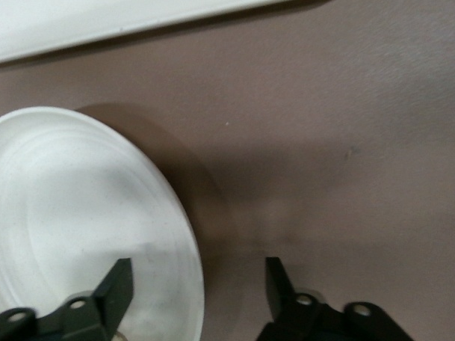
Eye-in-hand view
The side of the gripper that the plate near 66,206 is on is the left.
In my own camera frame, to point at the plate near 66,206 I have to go up.
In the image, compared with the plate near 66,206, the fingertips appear lower.
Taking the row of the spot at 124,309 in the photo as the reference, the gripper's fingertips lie above it.
